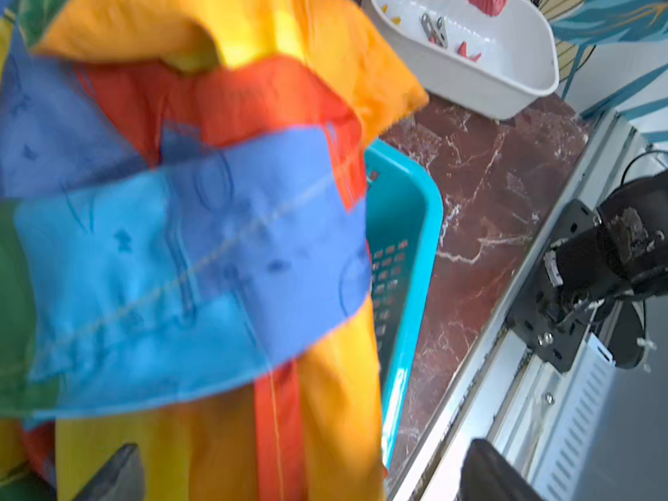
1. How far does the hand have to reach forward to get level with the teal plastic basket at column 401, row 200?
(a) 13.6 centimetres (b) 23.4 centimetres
b
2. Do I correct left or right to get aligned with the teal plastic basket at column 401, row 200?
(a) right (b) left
a
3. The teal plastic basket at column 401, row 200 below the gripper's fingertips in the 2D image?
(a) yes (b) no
b
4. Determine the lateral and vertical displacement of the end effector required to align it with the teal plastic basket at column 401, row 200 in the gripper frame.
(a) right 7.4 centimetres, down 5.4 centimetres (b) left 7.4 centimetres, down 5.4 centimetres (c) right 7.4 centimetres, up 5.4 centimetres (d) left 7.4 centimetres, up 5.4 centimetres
a
